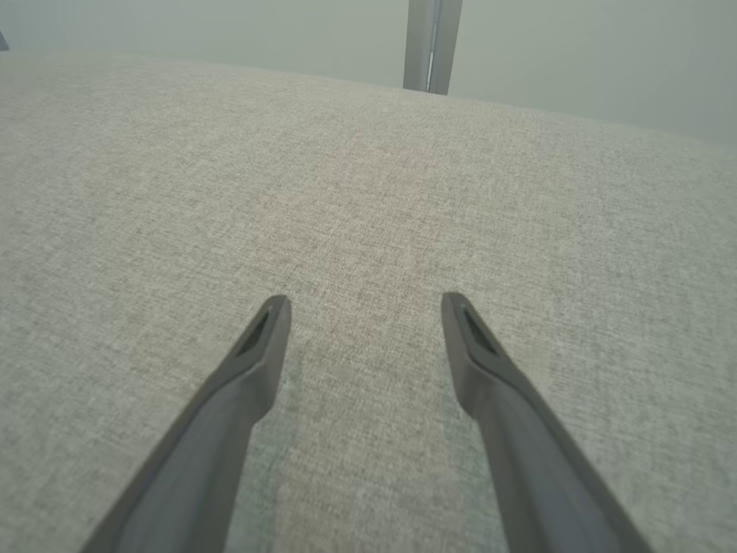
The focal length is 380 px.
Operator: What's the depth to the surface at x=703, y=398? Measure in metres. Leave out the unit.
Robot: 0.113
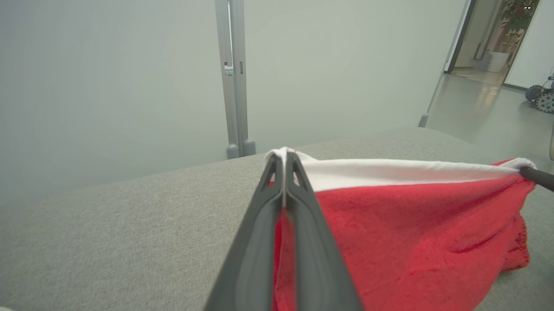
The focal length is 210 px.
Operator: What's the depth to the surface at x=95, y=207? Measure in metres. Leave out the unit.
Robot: 0.283
